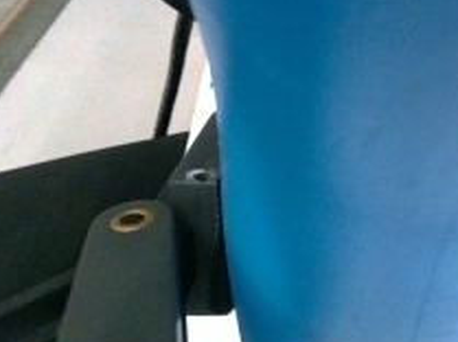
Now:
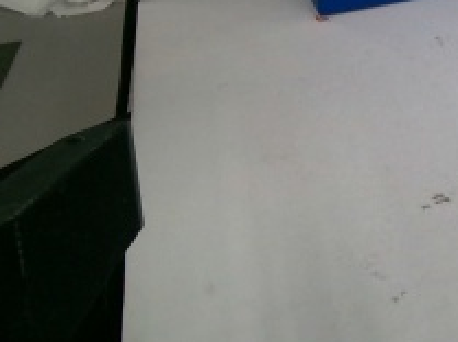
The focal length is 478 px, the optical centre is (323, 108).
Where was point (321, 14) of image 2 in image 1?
hidden
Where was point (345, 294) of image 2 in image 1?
out of view
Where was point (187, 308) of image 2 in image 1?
out of view
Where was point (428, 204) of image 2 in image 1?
out of view
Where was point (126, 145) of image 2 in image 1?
on the gripper
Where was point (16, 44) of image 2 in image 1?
out of view
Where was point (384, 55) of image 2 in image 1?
out of view
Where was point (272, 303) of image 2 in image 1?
out of view
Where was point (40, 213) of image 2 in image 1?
on the gripper
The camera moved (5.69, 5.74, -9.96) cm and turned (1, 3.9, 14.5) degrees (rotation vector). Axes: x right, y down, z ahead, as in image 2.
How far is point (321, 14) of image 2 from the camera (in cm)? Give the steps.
Match in image 1: hidden, so can't triangulate
Estimated depth ~ 38.3 cm
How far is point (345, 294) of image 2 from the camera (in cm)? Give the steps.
Match in image 1: out of view, so can't triangulate
Estimated depth ~ 21.7 cm
